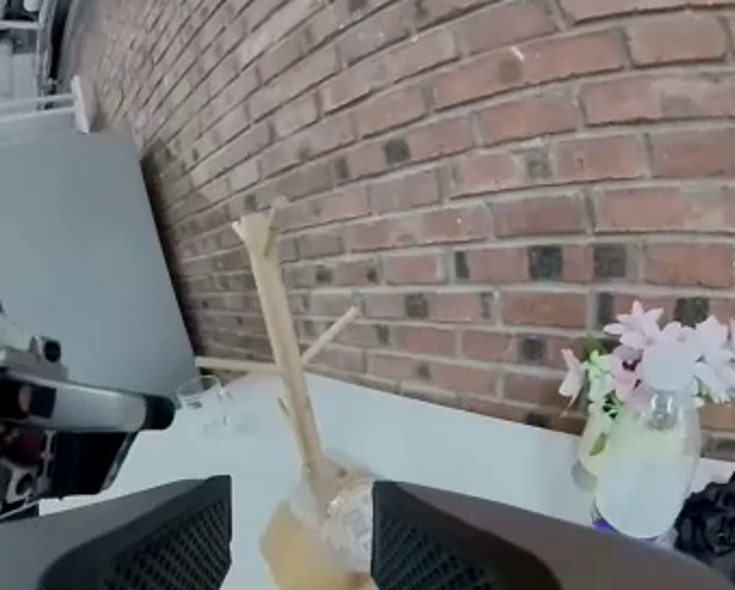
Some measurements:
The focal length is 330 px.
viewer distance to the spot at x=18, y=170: 53.3 centimetres.
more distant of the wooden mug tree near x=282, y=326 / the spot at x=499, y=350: The spot at x=499, y=350.
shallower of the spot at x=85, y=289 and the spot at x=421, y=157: The spot at x=421, y=157.
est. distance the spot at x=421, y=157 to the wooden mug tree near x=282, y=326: 33.4 centimetres.
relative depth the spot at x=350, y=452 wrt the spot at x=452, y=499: 37.6 centimetres.
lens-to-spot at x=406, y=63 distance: 41.9 centimetres.
